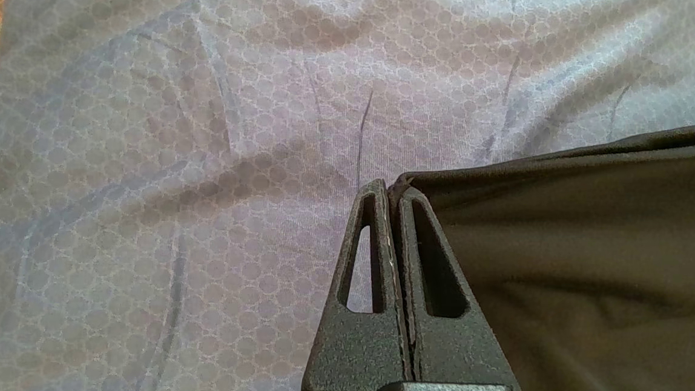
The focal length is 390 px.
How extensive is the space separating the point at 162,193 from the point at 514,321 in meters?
0.155

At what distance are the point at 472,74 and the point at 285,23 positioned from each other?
0.314 ft

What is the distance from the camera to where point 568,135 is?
0.197 meters

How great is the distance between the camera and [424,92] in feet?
0.633

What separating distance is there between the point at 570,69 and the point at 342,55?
0.401 feet

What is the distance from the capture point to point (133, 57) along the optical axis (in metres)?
0.178

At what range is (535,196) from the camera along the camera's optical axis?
165 mm

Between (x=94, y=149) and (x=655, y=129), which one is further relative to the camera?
(x=655, y=129)

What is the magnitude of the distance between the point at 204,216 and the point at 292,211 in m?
0.036

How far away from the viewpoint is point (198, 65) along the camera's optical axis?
0.591ft

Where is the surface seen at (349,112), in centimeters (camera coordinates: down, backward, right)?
(-3.8, -18.3, 0.1)

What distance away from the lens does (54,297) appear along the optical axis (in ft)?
0.476

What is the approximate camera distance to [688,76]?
8.64 inches

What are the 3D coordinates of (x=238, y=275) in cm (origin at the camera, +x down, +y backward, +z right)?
(3.2, -15.6, -4.3)

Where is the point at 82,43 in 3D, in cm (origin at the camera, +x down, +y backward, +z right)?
(-6.7, -17.8, -11.8)

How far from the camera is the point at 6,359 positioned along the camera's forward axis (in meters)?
0.138

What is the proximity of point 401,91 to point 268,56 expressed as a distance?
0.211 ft

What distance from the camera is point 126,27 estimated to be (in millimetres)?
182

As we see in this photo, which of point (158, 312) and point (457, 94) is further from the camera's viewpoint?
point (457, 94)

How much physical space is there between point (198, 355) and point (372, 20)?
0.564ft

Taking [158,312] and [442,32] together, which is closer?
[158,312]
